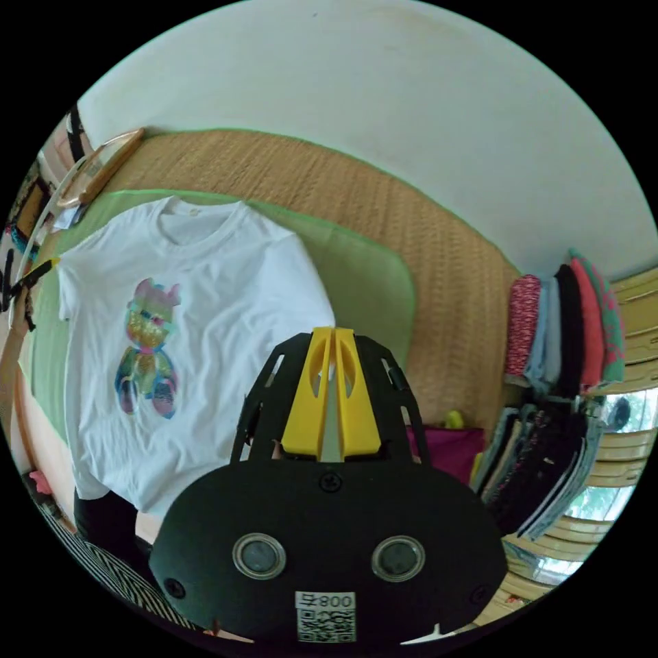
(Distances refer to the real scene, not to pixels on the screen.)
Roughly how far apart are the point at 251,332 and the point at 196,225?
315 millimetres

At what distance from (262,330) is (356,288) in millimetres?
232

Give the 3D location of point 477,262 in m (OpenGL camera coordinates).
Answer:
(0.556, 0.278, -0.580)

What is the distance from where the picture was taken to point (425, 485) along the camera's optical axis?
0.043m

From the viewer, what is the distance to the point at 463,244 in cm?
57.1

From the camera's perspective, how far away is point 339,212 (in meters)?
0.455

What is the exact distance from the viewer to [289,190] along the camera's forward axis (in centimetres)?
42.8

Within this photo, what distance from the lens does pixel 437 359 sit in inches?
18.90

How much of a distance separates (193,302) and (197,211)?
24.8cm

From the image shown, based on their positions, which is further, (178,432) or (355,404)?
(178,432)

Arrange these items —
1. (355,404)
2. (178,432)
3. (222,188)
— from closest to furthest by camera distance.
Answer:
(355,404)
(178,432)
(222,188)

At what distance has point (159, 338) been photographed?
0.324 m

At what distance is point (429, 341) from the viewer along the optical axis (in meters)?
0.479

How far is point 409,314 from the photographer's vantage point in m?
0.471

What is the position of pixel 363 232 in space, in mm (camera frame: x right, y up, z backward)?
(85, 274, -466)

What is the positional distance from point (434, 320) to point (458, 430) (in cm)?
30.9

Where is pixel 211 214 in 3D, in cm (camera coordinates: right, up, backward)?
(-29.9, 29.9, -36.9)

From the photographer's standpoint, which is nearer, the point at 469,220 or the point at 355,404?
the point at 355,404

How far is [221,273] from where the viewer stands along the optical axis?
0.373 metres

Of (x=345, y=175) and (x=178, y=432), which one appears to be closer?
(x=178, y=432)

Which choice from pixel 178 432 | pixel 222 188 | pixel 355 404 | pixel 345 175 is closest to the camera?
pixel 355 404

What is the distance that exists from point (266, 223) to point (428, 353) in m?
0.521

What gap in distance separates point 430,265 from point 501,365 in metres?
0.475
